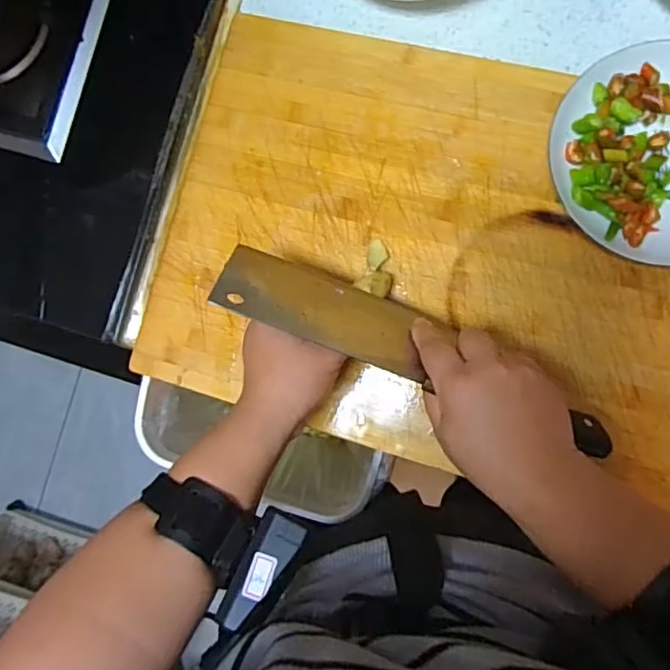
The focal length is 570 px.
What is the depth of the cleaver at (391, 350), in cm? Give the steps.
Edge pixels: (218, 274), (608, 433)
Real size ~ 30.1 cm
Apparent size = sqrt((608 - 218)**2 + (433 - 274)**2) = 421 px
Depth = focal length * real size / apparent size = 570 * 30.1 / 421 = 40.8 cm
